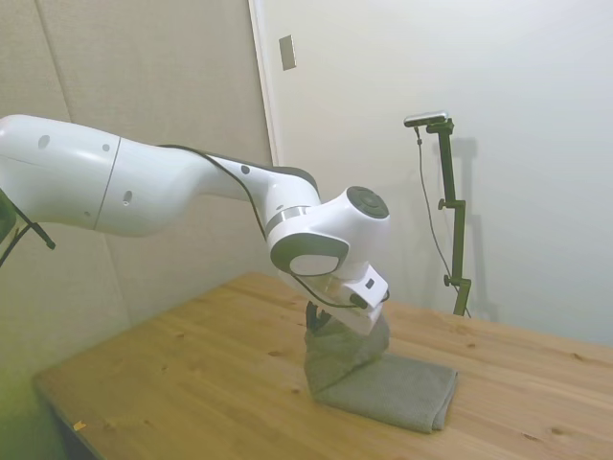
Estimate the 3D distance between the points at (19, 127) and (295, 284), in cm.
46.4
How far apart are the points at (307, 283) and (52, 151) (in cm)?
43.3
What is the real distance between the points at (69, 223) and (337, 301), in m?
0.420
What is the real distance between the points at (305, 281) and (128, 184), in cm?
36.9
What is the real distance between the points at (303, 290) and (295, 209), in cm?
21.7
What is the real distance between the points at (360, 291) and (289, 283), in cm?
15.5
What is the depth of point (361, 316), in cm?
64.2
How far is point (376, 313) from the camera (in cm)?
62.6
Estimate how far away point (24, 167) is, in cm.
34.7
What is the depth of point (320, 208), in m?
0.521
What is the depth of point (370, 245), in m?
0.540
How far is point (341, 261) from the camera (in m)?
0.532
